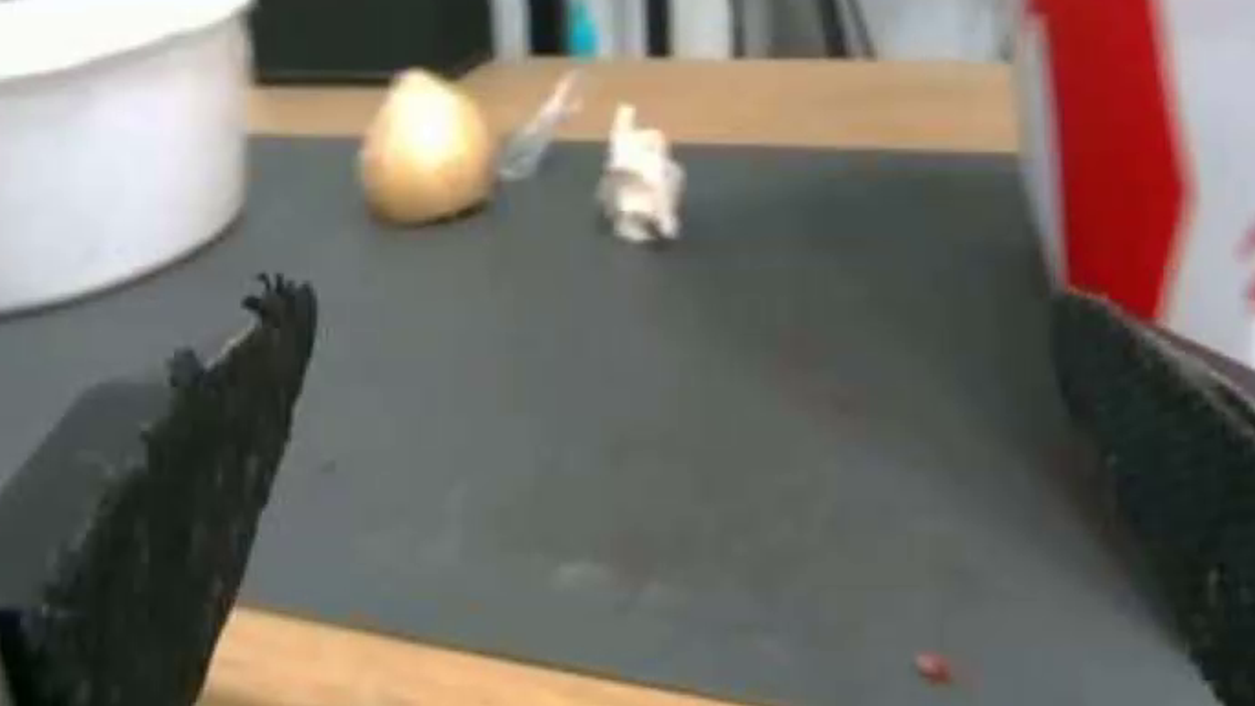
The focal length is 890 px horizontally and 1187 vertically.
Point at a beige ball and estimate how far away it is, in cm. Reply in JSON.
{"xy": [427, 160], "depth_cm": 48.5}
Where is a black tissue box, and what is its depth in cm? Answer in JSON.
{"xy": [349, 8], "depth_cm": 82.9}
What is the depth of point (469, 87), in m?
0.807
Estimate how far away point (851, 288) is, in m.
0.407
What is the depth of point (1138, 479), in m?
0.106
